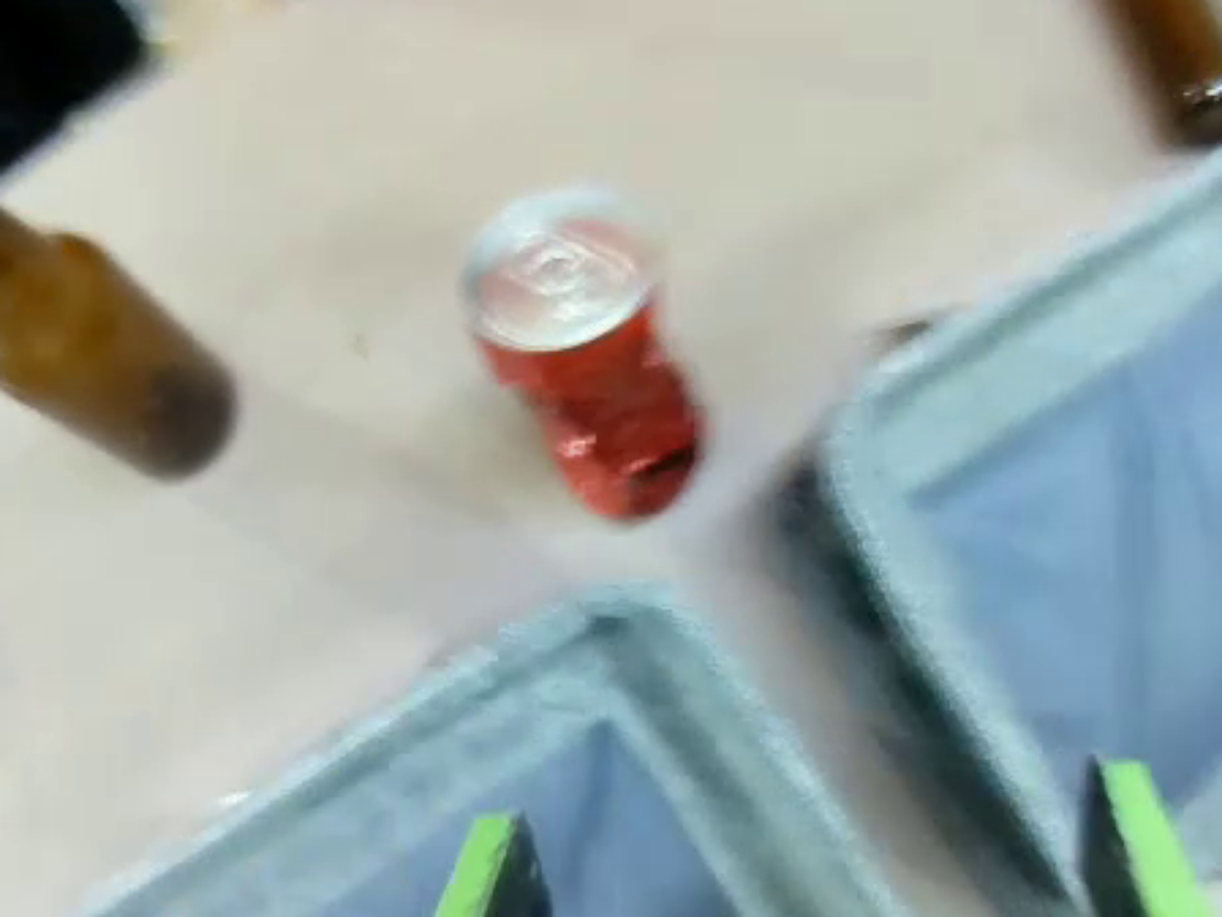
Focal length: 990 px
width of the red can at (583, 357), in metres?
0.043 m
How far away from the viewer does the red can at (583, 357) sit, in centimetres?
24.3 cm
